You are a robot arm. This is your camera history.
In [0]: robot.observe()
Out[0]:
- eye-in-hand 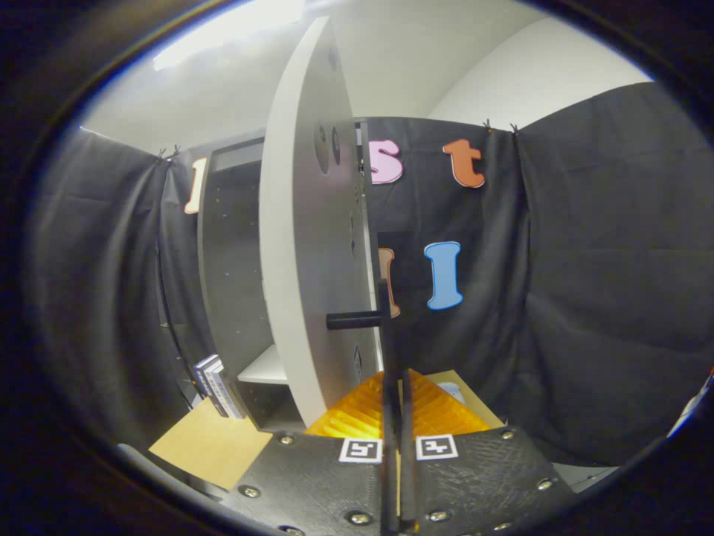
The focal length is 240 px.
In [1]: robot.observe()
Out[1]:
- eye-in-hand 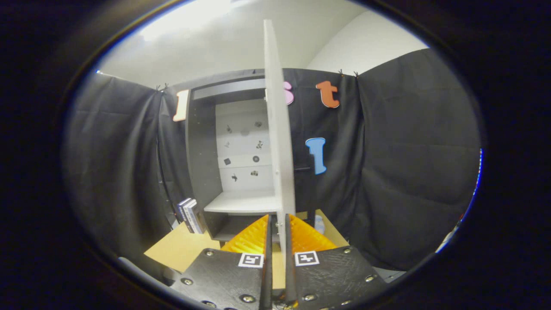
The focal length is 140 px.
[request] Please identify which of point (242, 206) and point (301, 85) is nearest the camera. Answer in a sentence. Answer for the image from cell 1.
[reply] Point (242, 206) is closer.
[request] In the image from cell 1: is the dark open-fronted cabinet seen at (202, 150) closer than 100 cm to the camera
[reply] Yes.
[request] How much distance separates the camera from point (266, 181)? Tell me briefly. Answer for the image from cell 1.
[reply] Maybe 80.6 cm.
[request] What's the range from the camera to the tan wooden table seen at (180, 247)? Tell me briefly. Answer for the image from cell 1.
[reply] 49.9 cm or so.
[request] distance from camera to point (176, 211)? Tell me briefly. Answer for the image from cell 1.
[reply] 87.4 cm, roughly.
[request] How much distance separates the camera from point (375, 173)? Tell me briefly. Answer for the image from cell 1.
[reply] Roughly 84.5 cm from the viewpoint.
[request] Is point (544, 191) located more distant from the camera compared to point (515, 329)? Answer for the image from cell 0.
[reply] No.
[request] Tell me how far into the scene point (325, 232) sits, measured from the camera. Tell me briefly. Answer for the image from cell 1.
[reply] 68.5 cm or so.
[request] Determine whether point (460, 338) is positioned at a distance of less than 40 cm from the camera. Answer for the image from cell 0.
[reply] No.
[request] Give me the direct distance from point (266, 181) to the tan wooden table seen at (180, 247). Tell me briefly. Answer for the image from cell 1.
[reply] Best guess: 73.2 cm.
